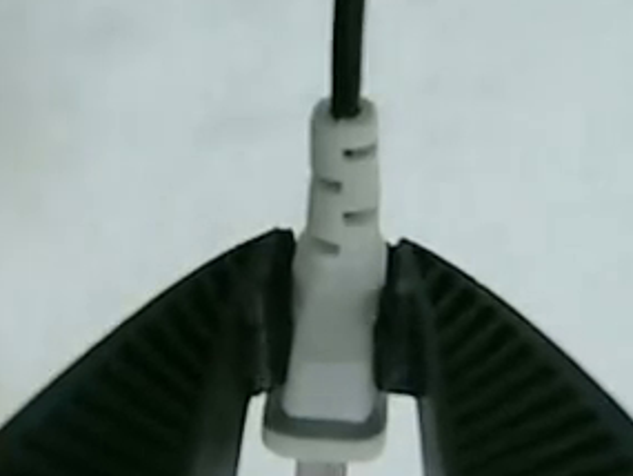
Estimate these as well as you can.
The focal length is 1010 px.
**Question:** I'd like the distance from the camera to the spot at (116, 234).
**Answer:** The depth is 7.9 in.

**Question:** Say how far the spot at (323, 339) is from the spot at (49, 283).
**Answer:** Estimated: 3.7 in.

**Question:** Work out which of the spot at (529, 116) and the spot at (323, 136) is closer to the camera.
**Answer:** The spot at (323, 136), it seems.

